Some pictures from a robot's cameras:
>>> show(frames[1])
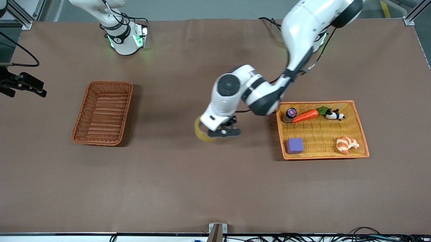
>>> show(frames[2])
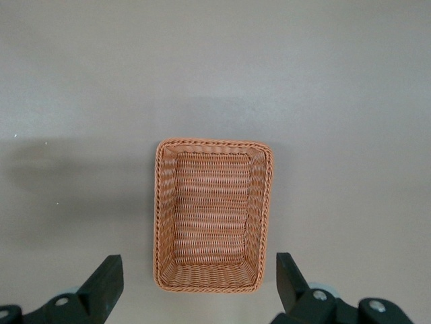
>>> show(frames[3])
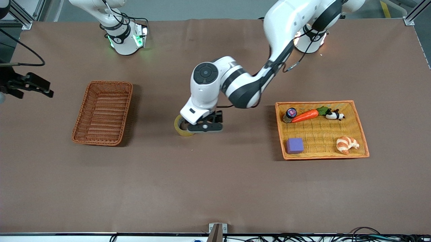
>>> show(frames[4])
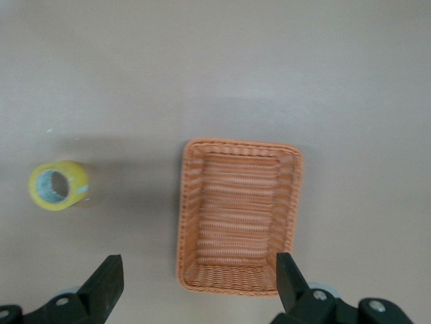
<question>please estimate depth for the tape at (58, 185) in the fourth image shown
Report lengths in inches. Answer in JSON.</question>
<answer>{"estimate_in": 24.2}</answer>
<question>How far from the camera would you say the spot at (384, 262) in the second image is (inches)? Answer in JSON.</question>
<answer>{"estimate_in": 25.4}</answer>
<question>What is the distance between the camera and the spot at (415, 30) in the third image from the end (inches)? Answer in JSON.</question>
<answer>{"estimate_in": 22.7}</answer>
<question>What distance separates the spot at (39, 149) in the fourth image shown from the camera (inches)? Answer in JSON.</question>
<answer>{"estimate_in": 24.0}</answer>
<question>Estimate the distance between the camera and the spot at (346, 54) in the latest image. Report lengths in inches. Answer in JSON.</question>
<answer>{"estimate_in": 22.0}</answer>
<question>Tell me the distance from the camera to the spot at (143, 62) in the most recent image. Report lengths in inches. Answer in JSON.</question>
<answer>{"estimate_in": 22.6}</answer>
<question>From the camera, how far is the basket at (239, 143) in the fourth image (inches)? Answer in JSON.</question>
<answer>{"estimate_in": 21.1}</answer>
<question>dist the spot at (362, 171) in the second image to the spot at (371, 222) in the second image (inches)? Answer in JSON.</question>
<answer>{"estimate_in": 5.1}</answer>
